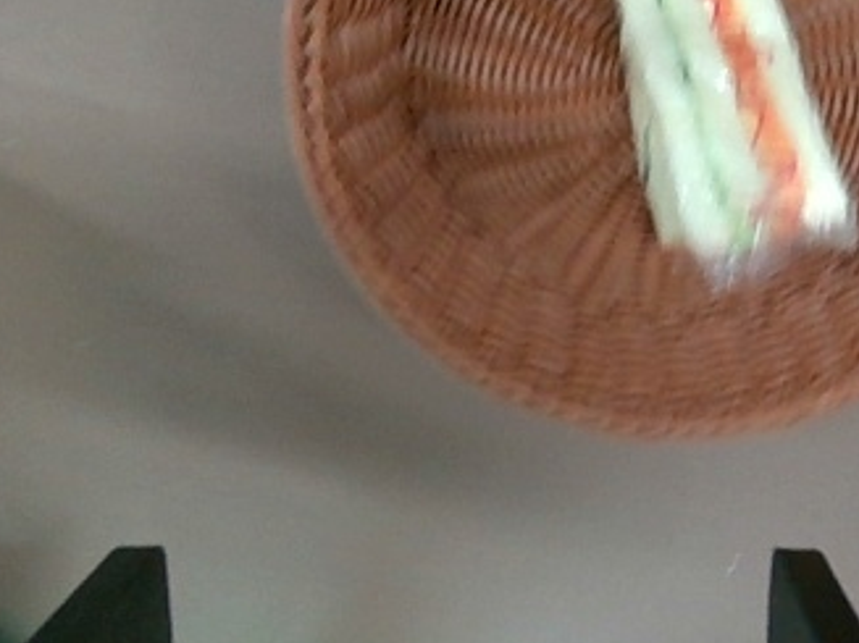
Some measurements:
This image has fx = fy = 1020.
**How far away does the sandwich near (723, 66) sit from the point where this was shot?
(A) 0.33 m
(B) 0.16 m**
A

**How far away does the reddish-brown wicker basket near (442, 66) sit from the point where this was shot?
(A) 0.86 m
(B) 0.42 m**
B

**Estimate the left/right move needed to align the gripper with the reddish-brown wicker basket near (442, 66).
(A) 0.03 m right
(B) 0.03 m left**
B

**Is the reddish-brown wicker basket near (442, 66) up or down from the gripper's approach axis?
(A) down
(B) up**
B

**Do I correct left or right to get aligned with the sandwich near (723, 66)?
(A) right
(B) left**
A

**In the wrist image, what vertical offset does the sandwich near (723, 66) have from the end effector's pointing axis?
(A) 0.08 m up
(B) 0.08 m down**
A

